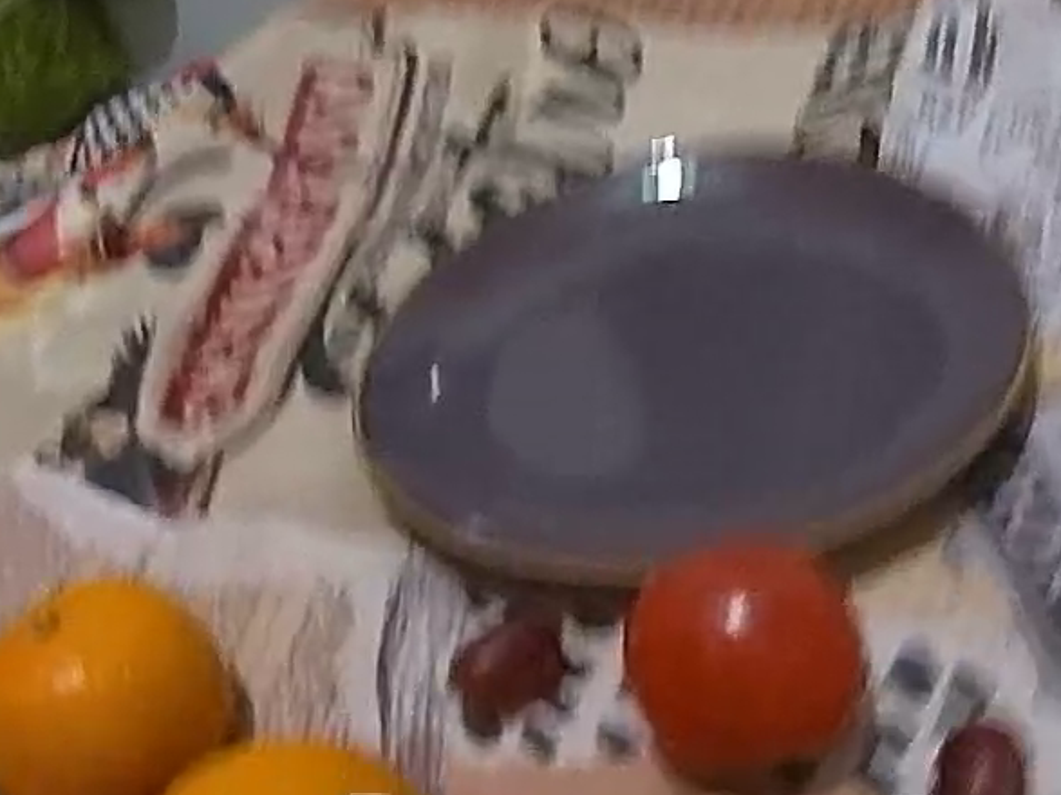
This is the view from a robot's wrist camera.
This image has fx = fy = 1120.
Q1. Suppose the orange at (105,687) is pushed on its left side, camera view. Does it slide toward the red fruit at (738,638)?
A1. Yes.

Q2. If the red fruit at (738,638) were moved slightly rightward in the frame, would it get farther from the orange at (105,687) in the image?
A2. Yes.

